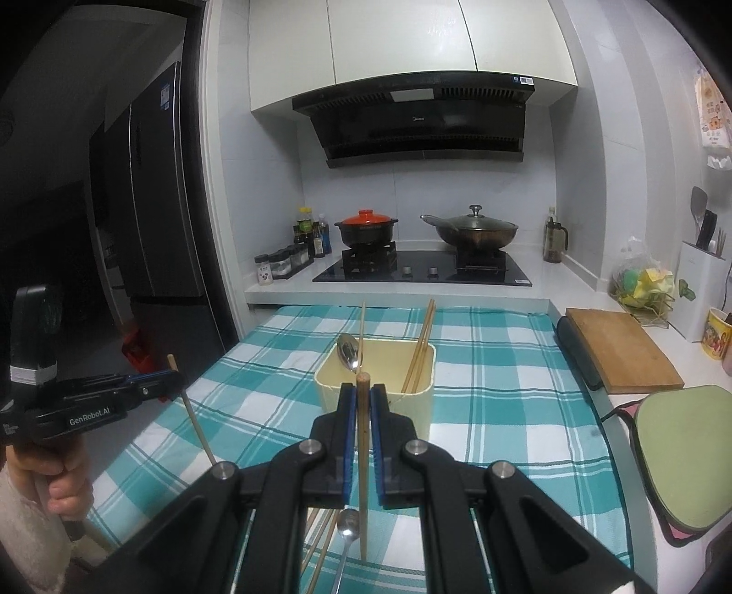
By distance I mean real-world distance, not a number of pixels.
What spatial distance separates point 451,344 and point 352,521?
46.9 centimetres

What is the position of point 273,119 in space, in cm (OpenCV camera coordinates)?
(-41.8, -82.6, 106.2)

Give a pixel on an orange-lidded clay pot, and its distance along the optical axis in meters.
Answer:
(366, 229), 1.024 meters

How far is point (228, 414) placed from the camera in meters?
0.47

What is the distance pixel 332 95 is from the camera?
2.726 feet

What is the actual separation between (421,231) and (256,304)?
813mm

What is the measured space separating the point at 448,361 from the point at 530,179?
101.2cm

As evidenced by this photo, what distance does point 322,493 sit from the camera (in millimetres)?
61

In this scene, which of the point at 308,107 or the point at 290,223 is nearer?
the point at 308,107

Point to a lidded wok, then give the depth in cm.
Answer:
[476,229], 85.1 cm

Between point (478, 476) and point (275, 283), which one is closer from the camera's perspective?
point (478, 476)

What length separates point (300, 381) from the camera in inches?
22.08

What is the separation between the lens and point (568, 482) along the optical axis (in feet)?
0.83

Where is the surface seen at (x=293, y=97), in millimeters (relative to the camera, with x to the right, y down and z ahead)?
(-273, -777, 860)

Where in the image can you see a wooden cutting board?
[618, 348]

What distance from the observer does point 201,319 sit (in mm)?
1035

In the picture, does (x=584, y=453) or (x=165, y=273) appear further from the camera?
(x=165, y=273)

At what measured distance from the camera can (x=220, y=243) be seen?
33.98 inches

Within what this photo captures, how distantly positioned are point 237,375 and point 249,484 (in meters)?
0.61

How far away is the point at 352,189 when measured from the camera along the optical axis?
131.9 cm

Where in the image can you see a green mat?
[687, 453]
